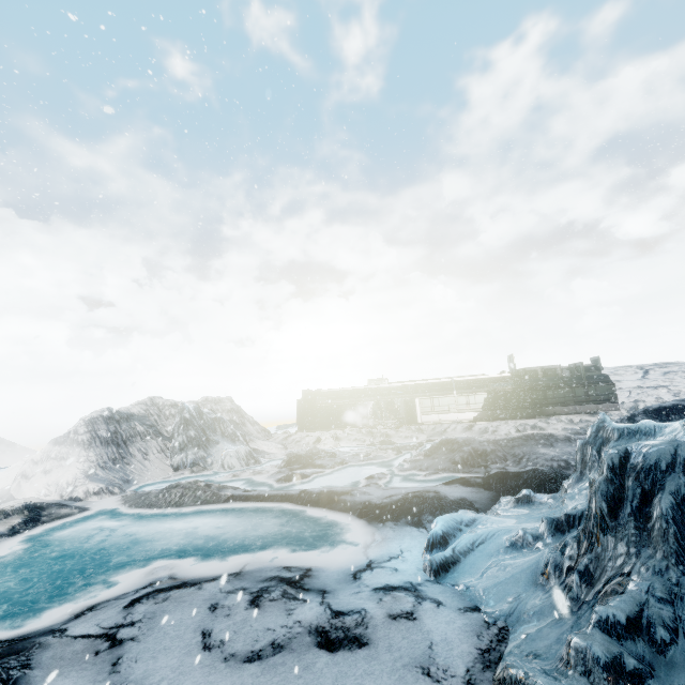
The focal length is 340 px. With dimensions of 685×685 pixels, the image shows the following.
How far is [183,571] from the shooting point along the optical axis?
988 cm

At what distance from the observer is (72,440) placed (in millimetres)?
22469

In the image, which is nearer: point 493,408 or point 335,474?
point 335,474

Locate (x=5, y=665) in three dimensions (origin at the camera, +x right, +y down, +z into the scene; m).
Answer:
(-5.85, 5.61, 5.95)

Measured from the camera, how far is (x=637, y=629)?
404 cm

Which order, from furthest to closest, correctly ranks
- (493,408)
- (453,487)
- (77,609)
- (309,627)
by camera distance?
(493,408), (453,487), (77,609), (309,627)

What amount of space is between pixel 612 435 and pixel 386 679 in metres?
7.74

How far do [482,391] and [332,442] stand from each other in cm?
1644

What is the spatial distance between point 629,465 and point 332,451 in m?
24.3

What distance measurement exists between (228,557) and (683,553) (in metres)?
11.0

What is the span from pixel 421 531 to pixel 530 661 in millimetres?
6044

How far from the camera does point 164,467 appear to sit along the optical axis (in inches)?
1005

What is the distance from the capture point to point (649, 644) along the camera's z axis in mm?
3941

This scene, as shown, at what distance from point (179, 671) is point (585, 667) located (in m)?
6.14

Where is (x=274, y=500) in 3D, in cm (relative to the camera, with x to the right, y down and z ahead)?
(-316, 734, 1591)

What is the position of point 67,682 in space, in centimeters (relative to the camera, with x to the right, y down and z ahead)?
(-472, 584, 588)

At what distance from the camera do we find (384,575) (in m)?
8.24

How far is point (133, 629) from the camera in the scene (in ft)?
22.8

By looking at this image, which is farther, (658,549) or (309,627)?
(309,627)

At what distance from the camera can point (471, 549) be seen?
8.49 metres

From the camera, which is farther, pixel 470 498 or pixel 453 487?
pixel 453 487

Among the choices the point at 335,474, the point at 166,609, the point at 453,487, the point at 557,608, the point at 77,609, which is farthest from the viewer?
the point at 335,474

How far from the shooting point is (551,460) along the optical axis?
1673 centimetres
